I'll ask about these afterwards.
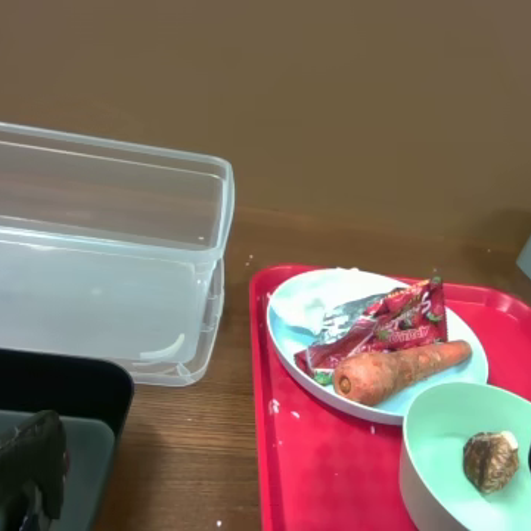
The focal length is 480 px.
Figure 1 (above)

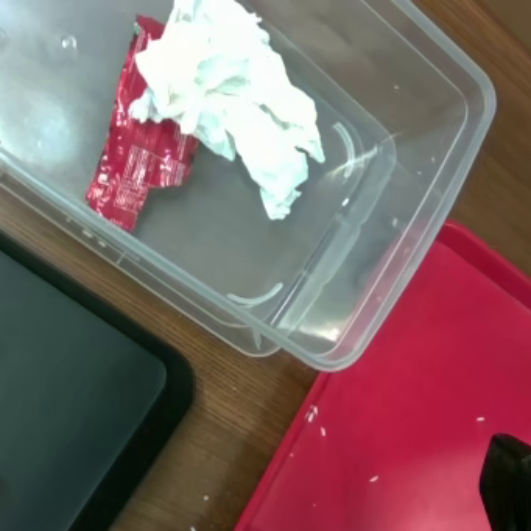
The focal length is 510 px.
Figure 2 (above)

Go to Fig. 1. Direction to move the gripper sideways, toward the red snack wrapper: right.
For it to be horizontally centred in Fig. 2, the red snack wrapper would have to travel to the right.
